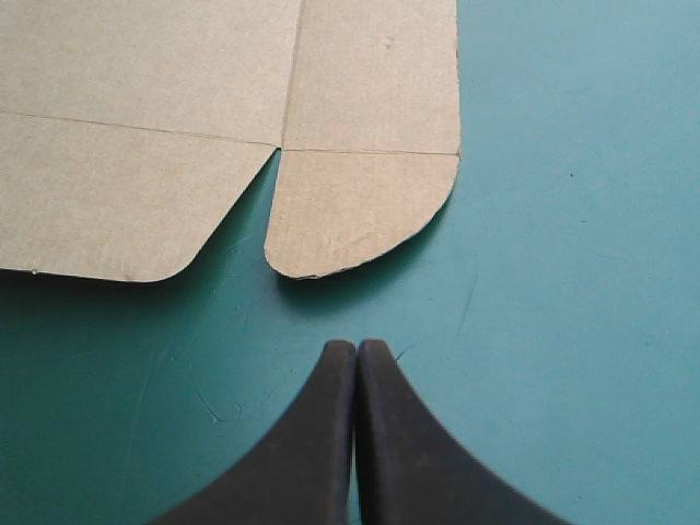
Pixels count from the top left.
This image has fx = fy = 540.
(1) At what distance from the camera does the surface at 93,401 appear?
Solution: The surface at 93,401 has a depth from the camera of 23.8 centimetres.
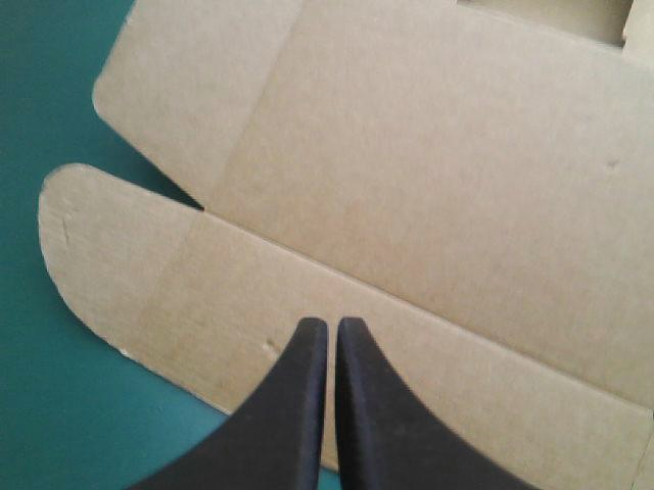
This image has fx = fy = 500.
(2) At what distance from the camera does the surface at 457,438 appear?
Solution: The surface at 457,438 has a depth from the camera of 7.1 centimetres.
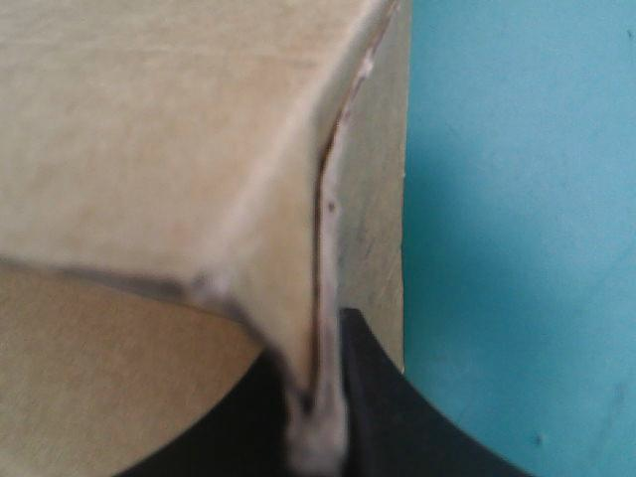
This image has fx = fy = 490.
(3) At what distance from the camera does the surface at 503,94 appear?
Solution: The surface at 503,94 has a depth from the camera of 20.8 centimetres.
